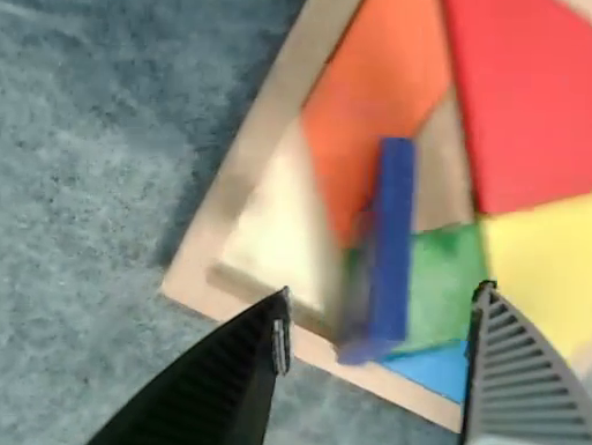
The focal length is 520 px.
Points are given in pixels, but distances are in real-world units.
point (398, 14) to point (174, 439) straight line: 9.8cm
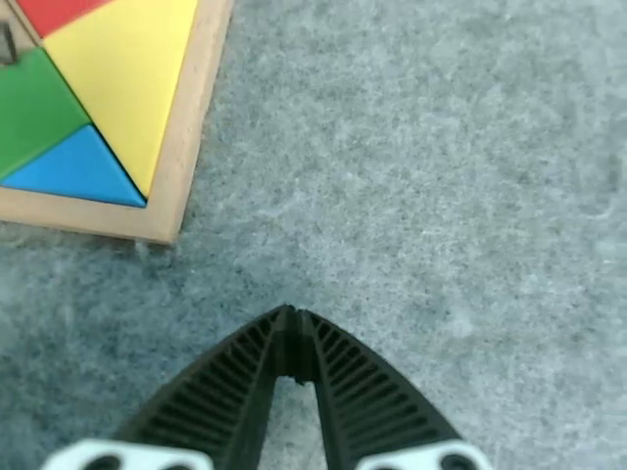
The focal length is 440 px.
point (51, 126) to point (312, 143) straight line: 8.5cm
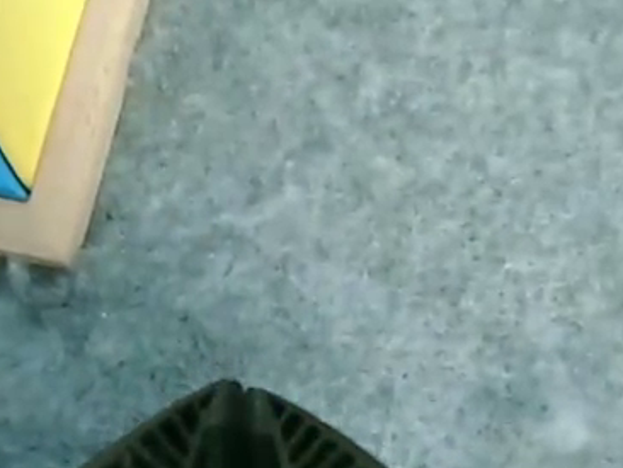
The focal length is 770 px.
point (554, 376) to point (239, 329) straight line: 5.9cm
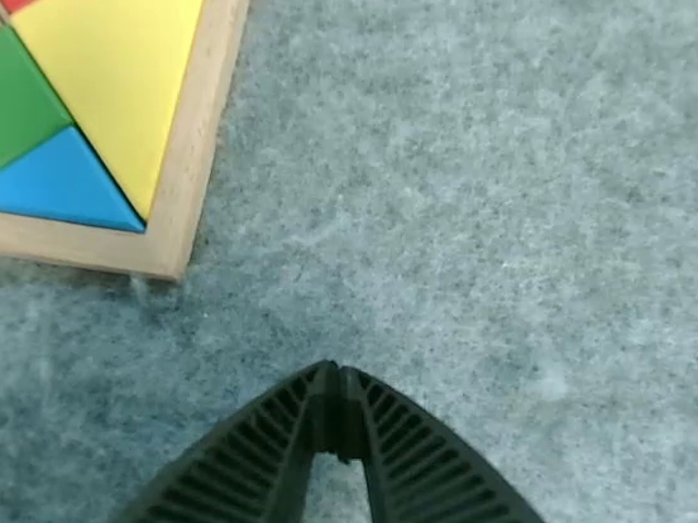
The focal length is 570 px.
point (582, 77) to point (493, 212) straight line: 4.7cm
